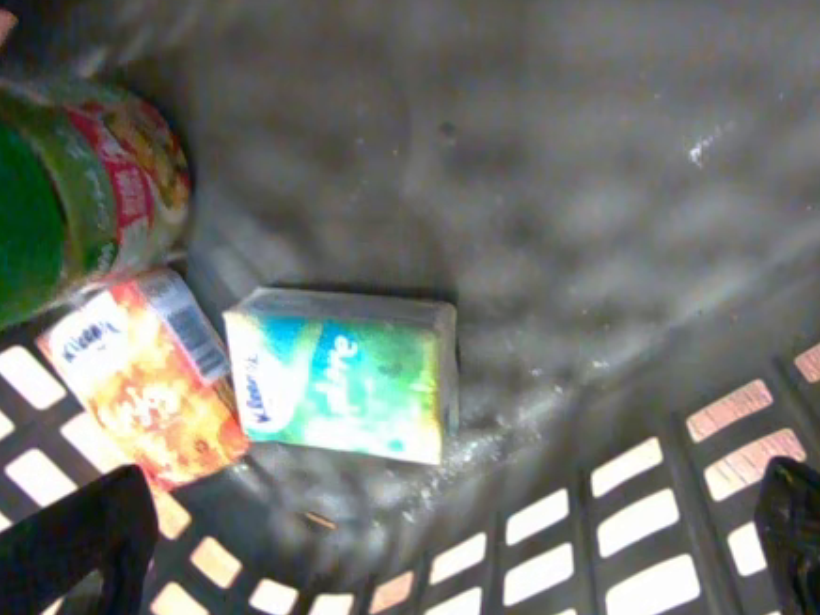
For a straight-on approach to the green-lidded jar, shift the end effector 0.108m to the left and 0.027m up.
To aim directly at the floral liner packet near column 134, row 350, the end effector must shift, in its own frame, down.
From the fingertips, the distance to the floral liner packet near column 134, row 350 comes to 0.166m.
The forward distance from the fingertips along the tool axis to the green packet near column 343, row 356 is 0.094m.
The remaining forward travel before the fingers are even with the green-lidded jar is 0.075m.
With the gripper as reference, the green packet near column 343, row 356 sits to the left.
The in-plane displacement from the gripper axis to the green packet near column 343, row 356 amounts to 0.037m to the left and 0.036m down.
